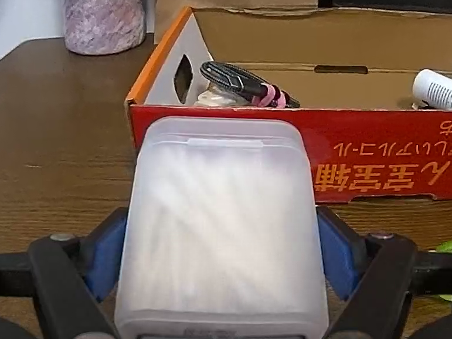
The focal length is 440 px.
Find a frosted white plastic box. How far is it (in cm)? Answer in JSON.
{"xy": [221, 253], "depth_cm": 11.2}
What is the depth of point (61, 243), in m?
0.098
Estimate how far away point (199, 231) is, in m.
0.118
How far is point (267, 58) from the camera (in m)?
0.474
